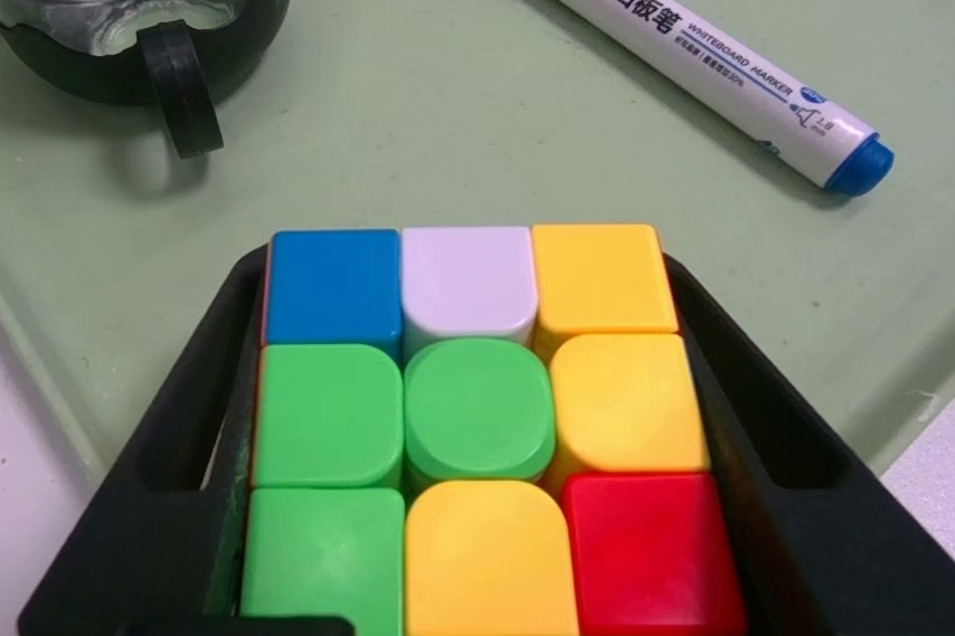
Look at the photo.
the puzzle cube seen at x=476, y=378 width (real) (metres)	0.017
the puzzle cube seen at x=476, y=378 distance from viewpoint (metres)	0.087
